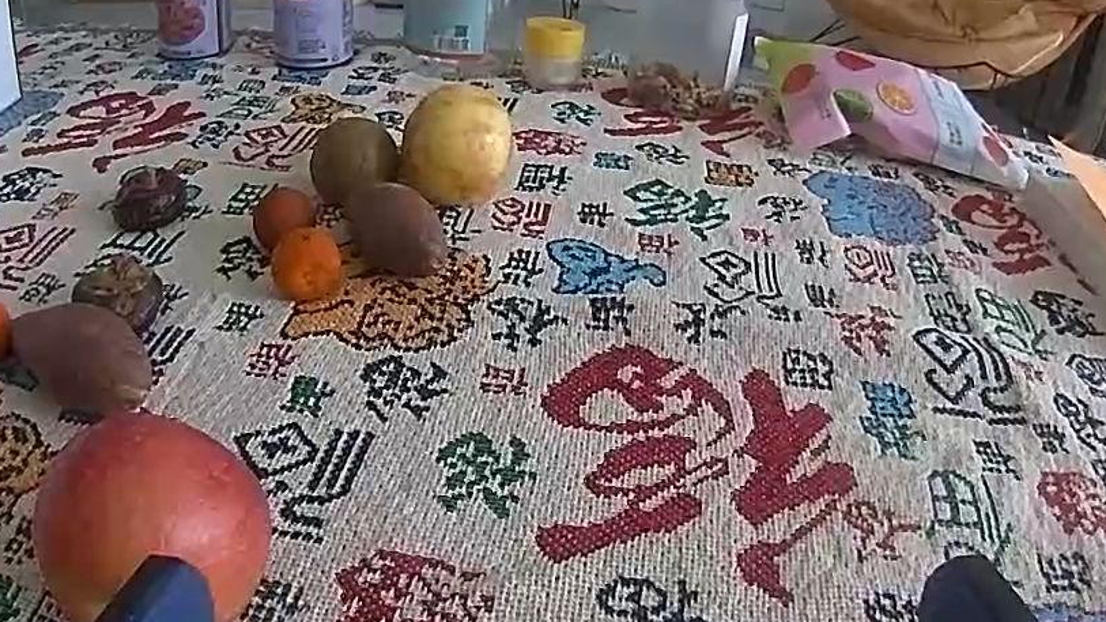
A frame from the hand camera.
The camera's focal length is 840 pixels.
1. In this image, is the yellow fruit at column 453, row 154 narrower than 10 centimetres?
yes
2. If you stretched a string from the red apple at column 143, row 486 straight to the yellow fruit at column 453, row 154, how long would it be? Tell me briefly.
~25.7 centimetres
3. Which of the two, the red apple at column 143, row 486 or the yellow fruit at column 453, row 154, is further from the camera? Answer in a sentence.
The more distant is the yellow fruit.
